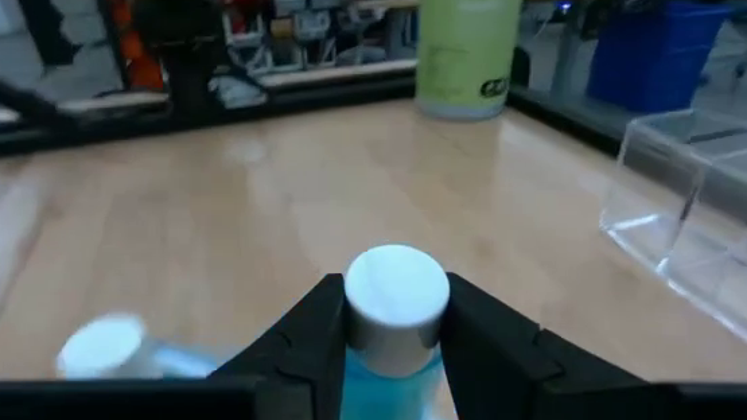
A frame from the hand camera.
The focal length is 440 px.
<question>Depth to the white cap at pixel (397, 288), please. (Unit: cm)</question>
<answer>9.3 centimetres</answer>
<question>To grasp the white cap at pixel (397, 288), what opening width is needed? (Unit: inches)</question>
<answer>0.7 inches</answer>
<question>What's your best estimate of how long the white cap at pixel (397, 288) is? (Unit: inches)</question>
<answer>1.2 inches</answer>
